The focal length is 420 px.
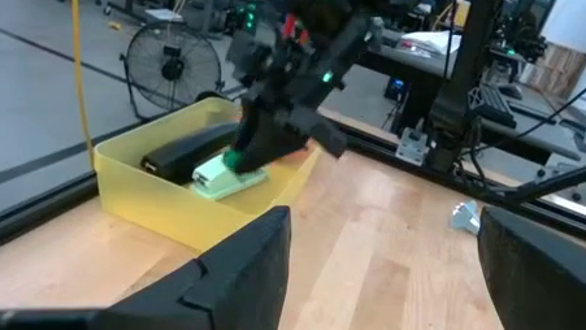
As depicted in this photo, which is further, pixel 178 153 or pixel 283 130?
pixel 178 153

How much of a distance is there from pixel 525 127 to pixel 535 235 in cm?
109.4

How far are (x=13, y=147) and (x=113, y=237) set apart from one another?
228.6cm

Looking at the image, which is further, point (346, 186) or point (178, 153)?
point (346, 186)

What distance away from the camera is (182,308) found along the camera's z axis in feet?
0.201

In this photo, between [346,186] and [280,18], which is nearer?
[280,18]

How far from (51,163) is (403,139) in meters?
2.017

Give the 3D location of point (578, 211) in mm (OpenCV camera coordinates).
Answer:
(545, 89, 744)

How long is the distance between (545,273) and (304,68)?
36.1cm

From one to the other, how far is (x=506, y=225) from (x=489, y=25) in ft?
1.985

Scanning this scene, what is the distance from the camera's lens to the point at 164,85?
2.800 m

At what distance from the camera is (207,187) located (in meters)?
0.513

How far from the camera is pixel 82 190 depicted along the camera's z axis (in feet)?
1.525

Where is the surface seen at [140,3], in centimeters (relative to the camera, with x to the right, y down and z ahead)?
(-161.7, -174.5, 464.7)

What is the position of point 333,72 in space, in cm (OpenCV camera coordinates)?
(4.1, -9.3, 41.4)

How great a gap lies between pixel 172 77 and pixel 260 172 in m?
2.331

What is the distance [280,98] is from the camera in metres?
0.419

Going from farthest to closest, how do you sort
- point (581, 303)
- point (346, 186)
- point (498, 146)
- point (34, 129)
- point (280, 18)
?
point (34, 129)
point (498, 146)
point (346, 186)
point (280, 18)
point (581, 303)

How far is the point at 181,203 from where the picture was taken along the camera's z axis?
421 mm

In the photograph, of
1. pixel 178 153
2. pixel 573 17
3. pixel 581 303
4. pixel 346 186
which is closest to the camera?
pixel 581 303

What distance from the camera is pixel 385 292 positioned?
450 mm

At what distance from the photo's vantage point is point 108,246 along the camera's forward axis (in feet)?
1.382

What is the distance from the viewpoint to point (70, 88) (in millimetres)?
3118
